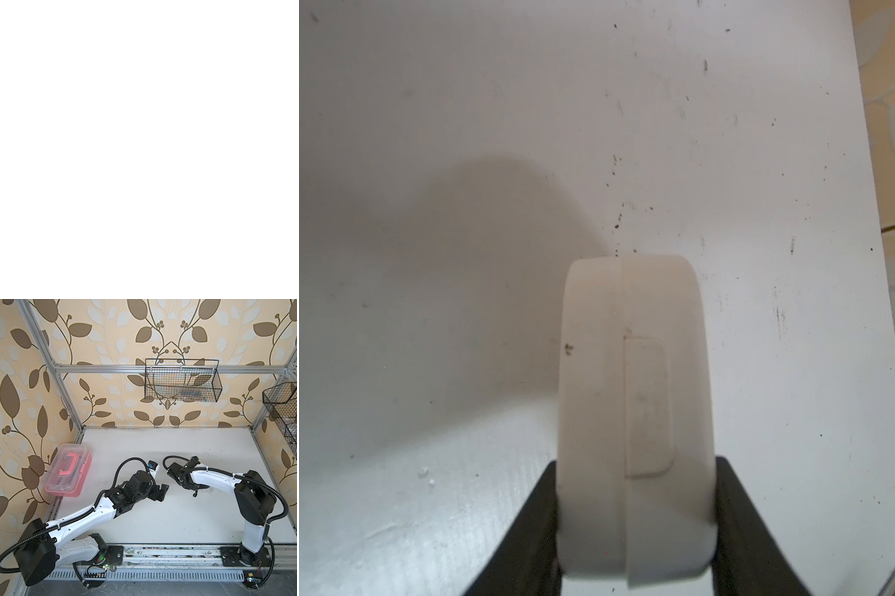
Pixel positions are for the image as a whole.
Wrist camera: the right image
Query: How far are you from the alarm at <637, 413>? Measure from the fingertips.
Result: roughly 28 mm
